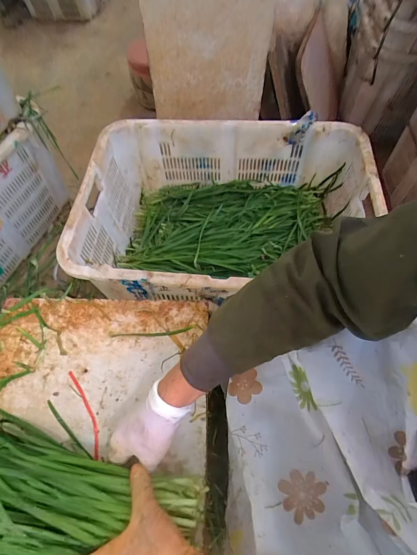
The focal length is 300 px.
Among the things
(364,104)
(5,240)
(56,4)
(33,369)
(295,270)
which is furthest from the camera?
(56,4)

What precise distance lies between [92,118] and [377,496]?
5.134ft

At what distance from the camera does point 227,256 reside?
77.5cm

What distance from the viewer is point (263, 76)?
2.977 ft

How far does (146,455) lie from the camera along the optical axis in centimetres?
37.7

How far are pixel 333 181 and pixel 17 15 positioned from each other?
5.987 feet

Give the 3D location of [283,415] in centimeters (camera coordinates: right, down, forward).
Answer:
(10.4, 19.3, 41.5)

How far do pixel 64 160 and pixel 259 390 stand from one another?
915mm

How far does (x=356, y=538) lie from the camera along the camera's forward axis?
0.354 meters

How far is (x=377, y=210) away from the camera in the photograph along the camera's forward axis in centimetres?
61.1

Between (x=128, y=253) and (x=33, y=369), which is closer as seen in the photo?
(x=33, y=369)

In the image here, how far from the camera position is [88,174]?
0.686 meters

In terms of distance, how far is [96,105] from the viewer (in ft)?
4.532

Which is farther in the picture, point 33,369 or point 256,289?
point 33,369

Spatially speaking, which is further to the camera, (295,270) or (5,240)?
(5,240)

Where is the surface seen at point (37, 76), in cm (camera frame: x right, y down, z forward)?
(-77.1, -90.7, 134.2)

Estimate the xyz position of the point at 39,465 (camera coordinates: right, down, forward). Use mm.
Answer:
(-223, 249, 392)

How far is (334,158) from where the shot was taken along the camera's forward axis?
76.4cm

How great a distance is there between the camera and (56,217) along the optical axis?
39.68 inches

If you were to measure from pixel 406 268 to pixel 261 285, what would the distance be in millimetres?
149

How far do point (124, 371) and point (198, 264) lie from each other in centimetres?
34.9

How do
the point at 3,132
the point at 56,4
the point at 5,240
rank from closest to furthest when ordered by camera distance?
the point at 3,132, the point at 5,240, the point at 56,4

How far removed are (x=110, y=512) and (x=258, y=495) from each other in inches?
7.31
